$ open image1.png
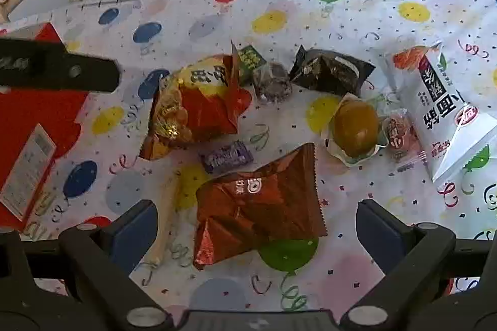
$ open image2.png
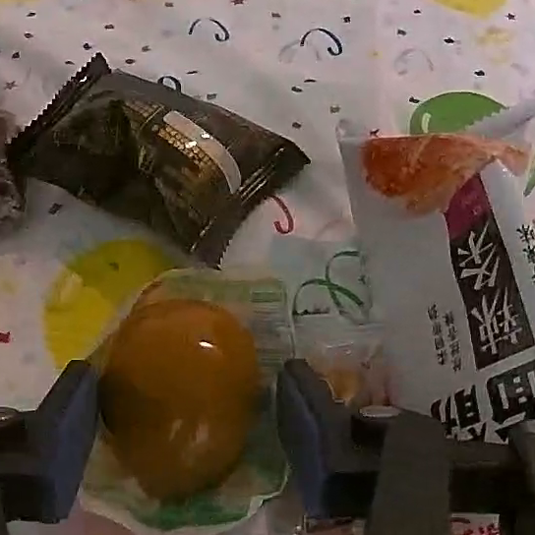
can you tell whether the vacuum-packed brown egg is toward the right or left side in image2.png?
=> Left
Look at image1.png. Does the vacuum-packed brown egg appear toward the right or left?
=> Right
